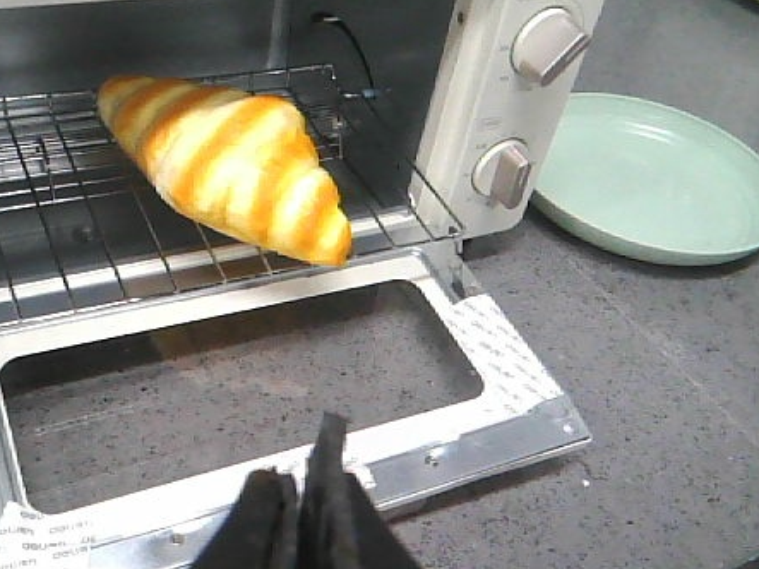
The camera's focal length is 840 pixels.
Query: If the hand sits mid-frame, which side of it, left or right, has more room to spare because of the plate at (643,180)?
Result: left
Query: Which half, bottom or top, does the plate at (643,180) occupy after the frame is given a three-quarter turn clockwise?
Result: top
